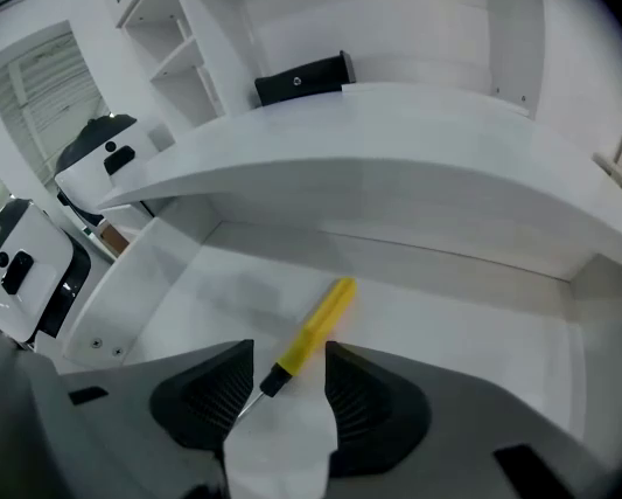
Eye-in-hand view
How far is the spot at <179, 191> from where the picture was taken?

11.0 cm

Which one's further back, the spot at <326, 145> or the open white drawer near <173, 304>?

The open white drawer near <173, 304>

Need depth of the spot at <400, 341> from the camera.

12.7 cm

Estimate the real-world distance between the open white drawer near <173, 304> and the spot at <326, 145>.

24.0 cm

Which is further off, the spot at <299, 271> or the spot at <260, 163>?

The spot at <299, 271>

